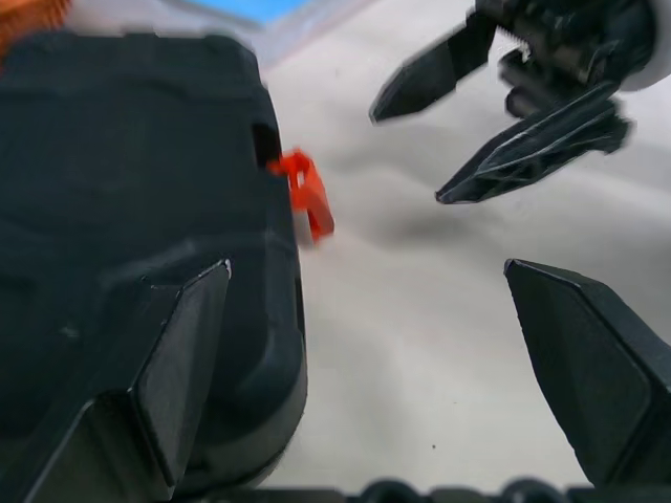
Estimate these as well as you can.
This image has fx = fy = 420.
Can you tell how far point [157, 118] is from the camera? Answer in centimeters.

17.7 cm

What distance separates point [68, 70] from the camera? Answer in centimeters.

19.1 cm

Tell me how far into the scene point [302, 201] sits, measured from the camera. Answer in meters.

0.193 m

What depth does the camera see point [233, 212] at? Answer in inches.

5.6 in

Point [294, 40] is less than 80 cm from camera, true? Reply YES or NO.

YES

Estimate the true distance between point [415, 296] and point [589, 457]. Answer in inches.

5.1 in

